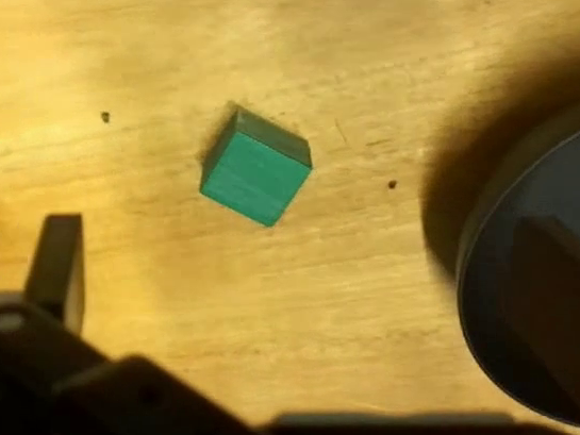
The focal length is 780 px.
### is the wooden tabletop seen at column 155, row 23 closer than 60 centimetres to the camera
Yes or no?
Yes

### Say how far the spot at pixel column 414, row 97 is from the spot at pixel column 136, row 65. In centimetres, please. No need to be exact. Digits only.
14

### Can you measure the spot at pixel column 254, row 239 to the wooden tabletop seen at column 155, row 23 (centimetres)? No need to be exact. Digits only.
14

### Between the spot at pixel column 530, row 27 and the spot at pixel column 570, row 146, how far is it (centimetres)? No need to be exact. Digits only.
7

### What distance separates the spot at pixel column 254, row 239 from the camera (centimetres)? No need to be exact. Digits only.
45

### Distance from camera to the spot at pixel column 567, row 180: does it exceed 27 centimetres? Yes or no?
Yes

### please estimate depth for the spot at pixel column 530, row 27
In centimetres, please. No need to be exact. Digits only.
40

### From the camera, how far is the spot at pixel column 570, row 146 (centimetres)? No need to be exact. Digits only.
42

